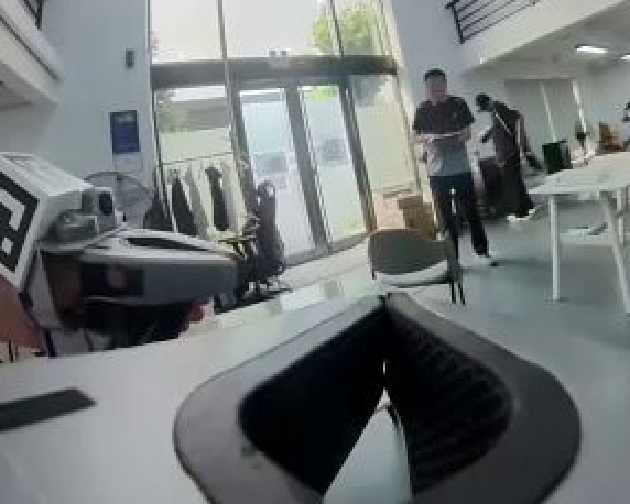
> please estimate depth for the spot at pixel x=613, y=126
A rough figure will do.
about 5.1m
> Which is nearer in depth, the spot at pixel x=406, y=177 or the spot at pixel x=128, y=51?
the spot at pixel x=128, y=51
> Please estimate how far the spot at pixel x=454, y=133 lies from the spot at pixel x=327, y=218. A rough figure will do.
about 2.4m
